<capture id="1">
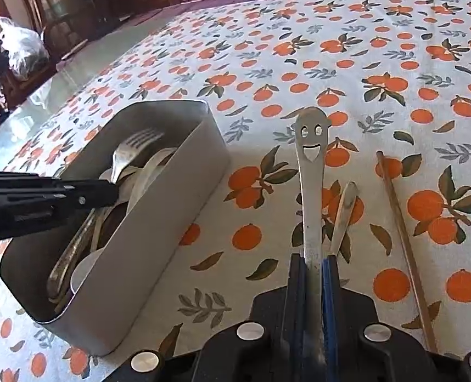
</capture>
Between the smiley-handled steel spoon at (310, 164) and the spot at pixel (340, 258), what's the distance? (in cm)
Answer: approx 7.5 cm
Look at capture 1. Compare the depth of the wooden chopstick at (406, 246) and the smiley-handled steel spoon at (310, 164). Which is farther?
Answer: That's the wooden chopstick.
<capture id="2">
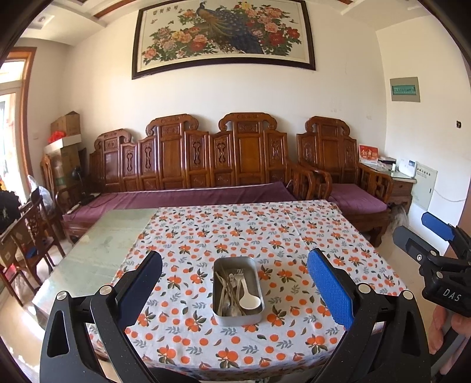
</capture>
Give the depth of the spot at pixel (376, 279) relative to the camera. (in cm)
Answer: Roughly 42.4 cm.
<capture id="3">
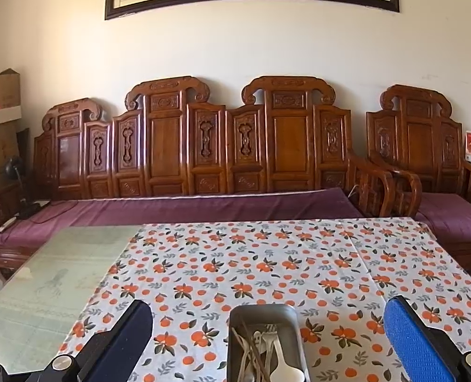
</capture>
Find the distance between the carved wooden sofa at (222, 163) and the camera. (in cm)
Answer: 160.5 cm, roughly.
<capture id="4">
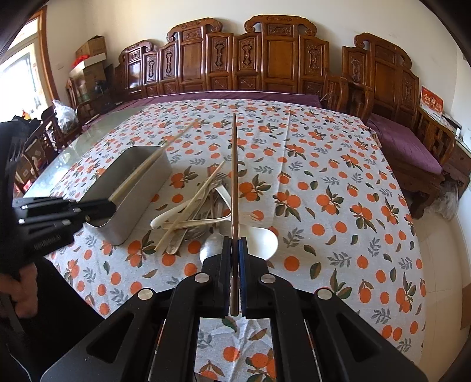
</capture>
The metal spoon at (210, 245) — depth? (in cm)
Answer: Depth: 23.1 cm.
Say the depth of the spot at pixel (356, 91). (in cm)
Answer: That's 62.8 cm.
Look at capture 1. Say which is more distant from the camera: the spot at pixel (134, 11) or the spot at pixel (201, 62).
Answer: The spot at pixel (134, 11) lies farther out.
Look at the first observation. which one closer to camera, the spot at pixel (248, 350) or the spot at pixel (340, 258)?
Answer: I'd say the spot at pixel (248, 350).
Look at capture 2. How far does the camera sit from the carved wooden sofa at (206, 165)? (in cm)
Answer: I'd say 157.4 cm.
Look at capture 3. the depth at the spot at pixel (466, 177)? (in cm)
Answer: Somewhere near 138.0 cm.
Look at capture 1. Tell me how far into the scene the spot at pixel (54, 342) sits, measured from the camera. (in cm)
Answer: The spot at pixel (54, 342) sits about 22.4 cm away.
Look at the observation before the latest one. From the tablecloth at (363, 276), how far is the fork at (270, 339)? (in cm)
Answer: It's about 32.3 cm.
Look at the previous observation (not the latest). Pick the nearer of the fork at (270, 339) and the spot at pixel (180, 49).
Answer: The fork at (270, 339) is the nearer one.
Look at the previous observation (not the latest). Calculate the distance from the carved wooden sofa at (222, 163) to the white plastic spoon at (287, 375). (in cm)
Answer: My estimate is 130.5 cm.
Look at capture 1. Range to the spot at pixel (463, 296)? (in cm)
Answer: Roughly 14.6 cm.
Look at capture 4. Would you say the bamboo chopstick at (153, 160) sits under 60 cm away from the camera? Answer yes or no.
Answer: Yes.
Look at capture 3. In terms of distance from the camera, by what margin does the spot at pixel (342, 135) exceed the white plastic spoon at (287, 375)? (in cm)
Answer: 114.5 cm farther.
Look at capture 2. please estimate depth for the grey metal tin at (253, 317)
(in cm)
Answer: It's about 35.0 cm away.
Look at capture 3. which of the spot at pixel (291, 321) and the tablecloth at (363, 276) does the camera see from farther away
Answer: The tablecloth at (363, 276).
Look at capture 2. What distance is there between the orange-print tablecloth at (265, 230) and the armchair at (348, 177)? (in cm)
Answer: Estimated: 136.3 cm.
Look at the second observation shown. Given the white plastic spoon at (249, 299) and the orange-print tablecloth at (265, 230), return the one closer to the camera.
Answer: It looks like the white plastic spoon is nearer.
